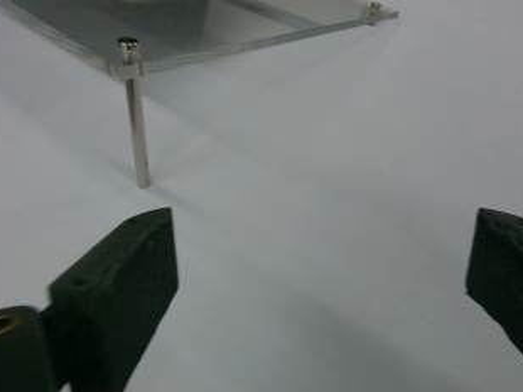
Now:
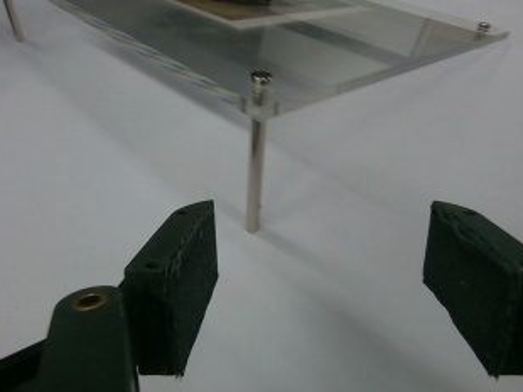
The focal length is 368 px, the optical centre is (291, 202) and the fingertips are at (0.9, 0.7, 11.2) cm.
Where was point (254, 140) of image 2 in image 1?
[130, 99]
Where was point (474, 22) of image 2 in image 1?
[367, 2]
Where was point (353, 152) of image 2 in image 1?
[241, 116]
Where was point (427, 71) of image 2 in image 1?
[320, 45]
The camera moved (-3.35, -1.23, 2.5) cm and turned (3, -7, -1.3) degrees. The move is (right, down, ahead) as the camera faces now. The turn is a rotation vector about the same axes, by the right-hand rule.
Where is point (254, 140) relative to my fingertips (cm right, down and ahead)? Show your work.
Match in image 1: (130, 99)
Lens distortion: small
Corrected for the turn = (130, 99) rotated by (-3, 7, 1.3) degrees = (185, 121)
Disparity in x = 185 − 254 = -69 px
Pixels from centre = 185 − 291 = -106 px
Depth = (focal length × move right − pixels from centre × move ahead) ÷ disparity = (368 × (-3.35) − (-106) × 2.5) ÷ (-69) = (-1232.8 − (-265)) ÷ (-69) = -967.8 ÷ (-69) = 14.0 cm
Right of the camera = (x − centre x) × depth ÷ focal length = (254 − 291) × 14.0 ÷ 368 = -1.4 cm
Down from the camera = (y − centre y) × depth ÷ focal length = (140 − 202) × 14.0 ÷ 368 = -2.4 cm
From the fingertips = (right, down, depth) − fingertips = (-1.4, -2.4, 14.0) − (0.9, 0.7, 11.2) = (-2.3, -3.1, 2.8) cm
Would the fingertips close on that exact spot? no
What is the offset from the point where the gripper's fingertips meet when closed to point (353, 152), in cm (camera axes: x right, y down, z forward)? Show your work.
Match in image 1: (241, 116)
Lens distortion: small
Corrected for the turn = (241, 116) rotated by (-3, 7, 1.3) degrees = (288, 136)
Disparity in x = 288 − 353 = -65 px
Pixels from centre = 288 − 291 = -3 px
Depth = (focal length × move right − pixels from centre × move ahead) ÷ disparity = (368 × (-3.35) − (-3) × 2.5) ÷ (-65) = (-1232.8 − (-7.5)) ÷ (-65) = -1225.3 ÷ (-65) = 18.9 cm
Right of the camera = (x − centre x) × depth ÷ focal length = (353 − 291) × 18.9 ÷ 368 = 3.2 cm
Down from the camera = (y − centre y) × depth ÷ focal length = (152 − 202) × 18.9 ÷ 368 = -2.6 cm
From the fingertips = (right, down, depth) − fingertips = (3.2, -2.6, 18.9) − (0.9, 0.7, 11.2) = (2.3, -3.3, 7.7) cm
Would the fingertips close on that exact spot? no
